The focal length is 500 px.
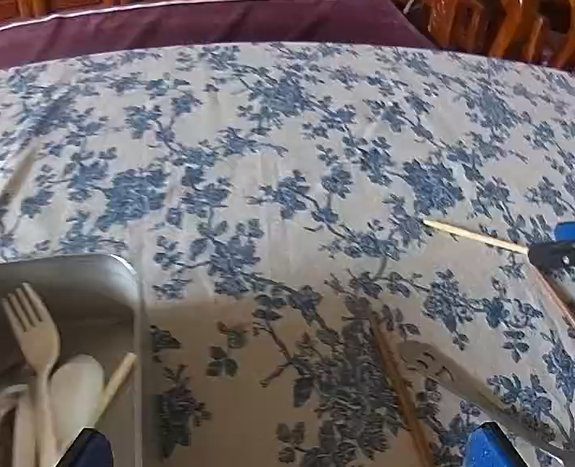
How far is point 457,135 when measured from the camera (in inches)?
17.49

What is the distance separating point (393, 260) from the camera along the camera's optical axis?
0.318 m

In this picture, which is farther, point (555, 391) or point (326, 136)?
point (326, 136)

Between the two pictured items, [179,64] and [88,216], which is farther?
[179,64]

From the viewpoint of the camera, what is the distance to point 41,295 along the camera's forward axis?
24.2cm

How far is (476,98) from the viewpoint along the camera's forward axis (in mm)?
512

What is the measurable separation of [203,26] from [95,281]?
788 millimetres

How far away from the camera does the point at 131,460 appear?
20.9cm

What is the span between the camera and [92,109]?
1.452ft

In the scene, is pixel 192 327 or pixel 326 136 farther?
pixel 326 136

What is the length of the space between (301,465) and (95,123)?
34.8cm

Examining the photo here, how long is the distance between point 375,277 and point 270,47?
36.6cm

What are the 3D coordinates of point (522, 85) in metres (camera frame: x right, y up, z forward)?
(0.294, 0.195, 0.561)

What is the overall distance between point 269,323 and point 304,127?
21.2 cm

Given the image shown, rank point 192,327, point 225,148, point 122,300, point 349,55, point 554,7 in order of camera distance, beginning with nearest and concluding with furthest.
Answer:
point 122,300 < point 192,327 < point 225,148 < point 349,55 < point 554,7

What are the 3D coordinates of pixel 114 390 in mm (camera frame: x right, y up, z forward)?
(-89, -78, 232)

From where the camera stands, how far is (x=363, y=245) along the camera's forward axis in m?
0.326

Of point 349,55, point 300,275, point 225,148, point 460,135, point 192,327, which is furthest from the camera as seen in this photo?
point 349,55

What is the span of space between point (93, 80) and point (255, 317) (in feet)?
1.175

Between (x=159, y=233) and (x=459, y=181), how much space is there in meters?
0.239

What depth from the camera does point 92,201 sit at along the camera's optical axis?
34.5 cm

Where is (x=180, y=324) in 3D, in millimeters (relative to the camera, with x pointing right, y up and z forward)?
(-60, -50, 271)

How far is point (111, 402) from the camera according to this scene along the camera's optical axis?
0.230 meters
